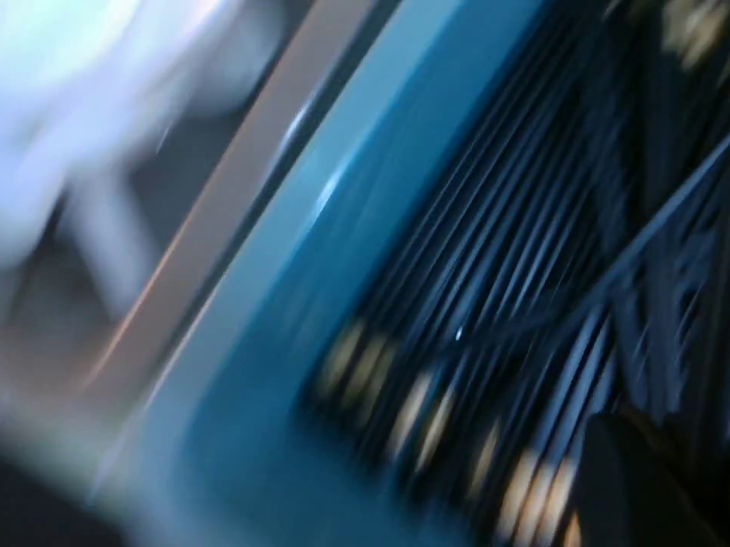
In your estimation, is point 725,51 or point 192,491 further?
point 725,51

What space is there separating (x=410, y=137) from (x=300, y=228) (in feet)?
0.189

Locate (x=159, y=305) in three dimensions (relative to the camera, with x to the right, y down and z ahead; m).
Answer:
(-0.061, 0.010, 0.208)

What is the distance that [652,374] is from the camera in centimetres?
26.4

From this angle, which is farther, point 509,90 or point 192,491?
point 509,90

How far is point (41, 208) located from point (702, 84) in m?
0.259

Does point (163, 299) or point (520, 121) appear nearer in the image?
point (163, 299)

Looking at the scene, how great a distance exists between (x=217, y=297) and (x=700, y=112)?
0.202 meters

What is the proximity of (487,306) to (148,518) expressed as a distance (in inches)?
5.66

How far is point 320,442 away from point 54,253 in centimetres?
12.4

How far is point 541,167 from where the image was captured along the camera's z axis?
27.7 cm

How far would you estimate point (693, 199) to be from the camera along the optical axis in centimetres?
26.9

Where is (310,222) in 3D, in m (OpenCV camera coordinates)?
(-0.016, -0.015, 0.206)

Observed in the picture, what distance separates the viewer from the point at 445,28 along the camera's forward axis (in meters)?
0.208

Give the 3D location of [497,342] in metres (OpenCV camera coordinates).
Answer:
(0.053, 0.027, 0.271)

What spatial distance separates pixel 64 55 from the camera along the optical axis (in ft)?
0.796

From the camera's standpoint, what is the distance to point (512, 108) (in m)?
0.280

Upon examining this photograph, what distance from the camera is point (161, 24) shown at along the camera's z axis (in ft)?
0.794

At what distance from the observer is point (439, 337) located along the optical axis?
27.3 centimetres

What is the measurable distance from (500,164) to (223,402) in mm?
144

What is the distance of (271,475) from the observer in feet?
0.787
